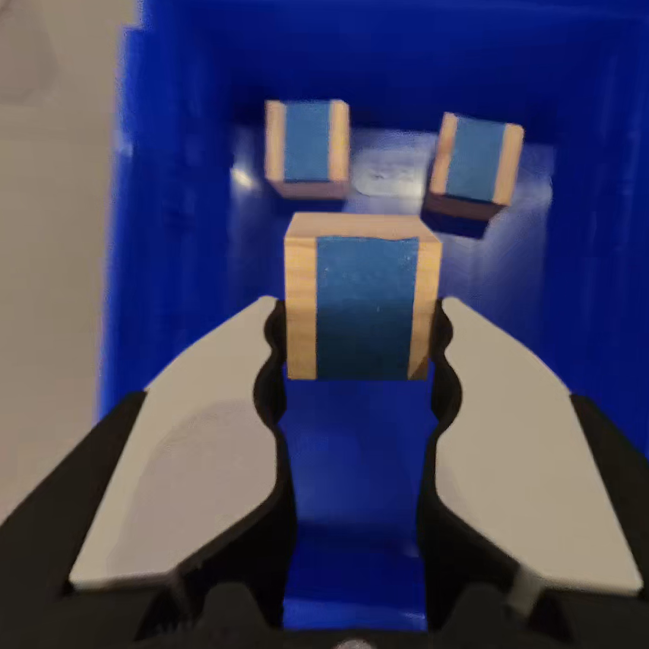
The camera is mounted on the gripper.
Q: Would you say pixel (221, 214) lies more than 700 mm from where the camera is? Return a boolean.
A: false
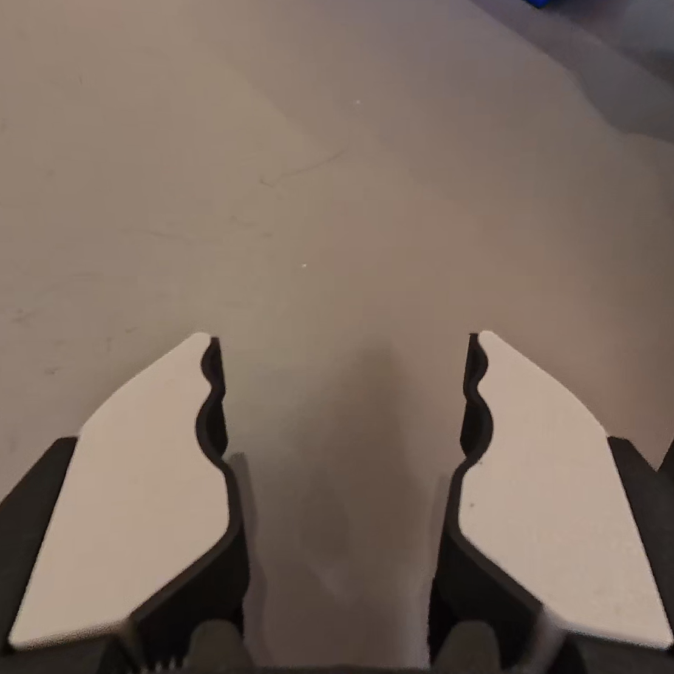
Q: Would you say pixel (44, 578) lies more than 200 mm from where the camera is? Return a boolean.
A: false
